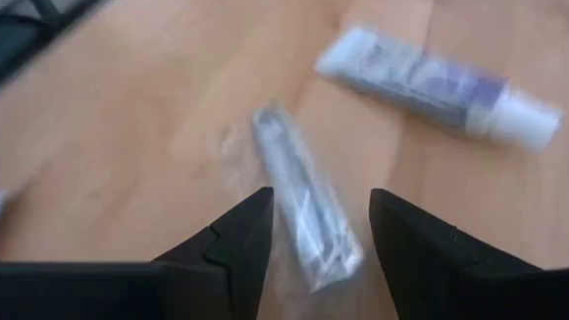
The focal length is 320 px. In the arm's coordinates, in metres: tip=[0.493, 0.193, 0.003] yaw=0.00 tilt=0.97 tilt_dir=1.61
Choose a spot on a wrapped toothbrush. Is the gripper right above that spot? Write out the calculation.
Wrapped toothbrush: pixel (302, 200)
Going straight down, the gripper lands at: (327, 202)
Gap right in the picture ≈ -0.009 m
Gap up in the picture ≈ 0.001 m
Picture right, in the arm's axes = (cos(yaw), sin(yaw)) = (cos(0.00), sin(0.00)) = (1.000, 0.000)
Picture up, in the arm's axes = (-sin(yaw), cos(yaw)) = (0.000, 1.000)
Move = gap right × picture right + gap up × picture up = -0.009 × (1.000, 0.000) + 0.001 × (0.000, 1.000) = (-0.009, 0.001) m
New position = tip + move = (0.493, 0.193) + (-0.009, 0.001) = (0.484, 0.194) m
Length of the move = √((-0.009)² + 0.001²) = 0.009 m
Lined up (within 0.02 m)? 0.009 < 0.02, so yes
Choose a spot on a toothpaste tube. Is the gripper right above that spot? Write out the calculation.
Toothpaste tube: pixel (438, 90)
Going straight down, the gripper lands at: (327, 202)
Gap right in the picture ≈ 0.047 m
Gap up in the picture ≈ 0.046 m
Picture right, in the arm's axes = (cos(yaw), sin(yaw)) = (cos(0.00), sin(0.00)) = (1.000, 0.000)
Picture up, in the arm's axes = (-sin(yaw), cos(yaw)) = (0.000, 1.000)
Move = gap right × picture right + gap up × picture up = 0.047 × (1.000, 0.000) + 0.046 × (0.000, 1.000) = (0.047, 0.046) m
New position = tip + move = (0.493, 0.193) + (0.047, 0.046) = (0.540, 0.239) m
Length of the move = √(0.047² + 0.046²) = 0.066 m
Lined up (within 0.02 m)? 0.066 ≥ 0.02, so no
